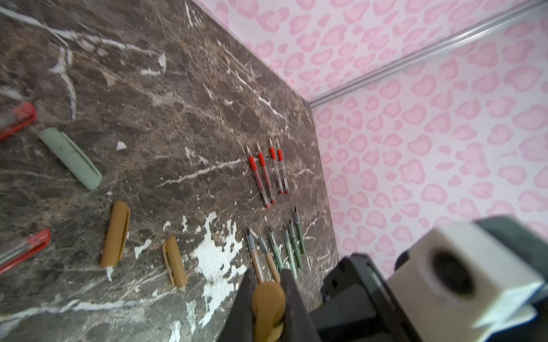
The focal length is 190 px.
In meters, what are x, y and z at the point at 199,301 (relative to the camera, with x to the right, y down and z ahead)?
(-0.092, 0.165, 0.257)

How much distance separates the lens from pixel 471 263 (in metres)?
0.087

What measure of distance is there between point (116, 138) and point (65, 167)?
5.3 cm

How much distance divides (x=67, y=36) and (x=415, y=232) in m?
0.965

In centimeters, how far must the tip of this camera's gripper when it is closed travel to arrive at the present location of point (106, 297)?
19.0

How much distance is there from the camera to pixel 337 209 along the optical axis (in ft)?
2.759

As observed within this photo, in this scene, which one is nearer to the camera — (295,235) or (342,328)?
(342,328)

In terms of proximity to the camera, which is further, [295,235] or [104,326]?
[295,235]

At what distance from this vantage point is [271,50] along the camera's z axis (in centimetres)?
55.4

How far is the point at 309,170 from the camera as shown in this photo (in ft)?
2.251

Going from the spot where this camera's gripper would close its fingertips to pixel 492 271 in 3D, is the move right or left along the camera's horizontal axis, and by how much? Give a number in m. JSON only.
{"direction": "right", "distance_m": 0.096}

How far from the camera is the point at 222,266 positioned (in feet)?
0.981

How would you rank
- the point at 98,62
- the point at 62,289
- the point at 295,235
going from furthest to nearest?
the point at 295,235
the point at 98,62
the point at 62,289

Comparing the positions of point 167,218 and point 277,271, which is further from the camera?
point 277,271

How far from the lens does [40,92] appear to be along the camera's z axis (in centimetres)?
17.6

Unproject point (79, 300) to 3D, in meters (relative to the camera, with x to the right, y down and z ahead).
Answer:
(-0.167, 0.108, 0.169)

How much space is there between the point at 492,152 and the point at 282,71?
0.705 metres

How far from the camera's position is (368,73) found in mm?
746

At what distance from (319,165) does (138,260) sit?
69.4cm

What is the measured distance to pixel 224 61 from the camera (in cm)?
41.3

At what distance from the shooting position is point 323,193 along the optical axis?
760mm

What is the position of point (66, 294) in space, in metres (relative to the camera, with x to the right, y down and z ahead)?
(-0.173, 0.100, 0.164)

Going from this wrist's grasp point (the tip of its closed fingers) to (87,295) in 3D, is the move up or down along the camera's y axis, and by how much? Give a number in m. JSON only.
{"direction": "down", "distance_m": 0.056}

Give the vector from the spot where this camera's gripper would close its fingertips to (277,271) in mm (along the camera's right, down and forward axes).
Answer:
(20, 149, 309)

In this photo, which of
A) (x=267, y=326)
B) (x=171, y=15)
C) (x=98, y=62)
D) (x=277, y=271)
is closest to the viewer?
(x=267, y=326)

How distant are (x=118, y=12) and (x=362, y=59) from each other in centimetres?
68.7

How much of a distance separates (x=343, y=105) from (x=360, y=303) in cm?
84.5
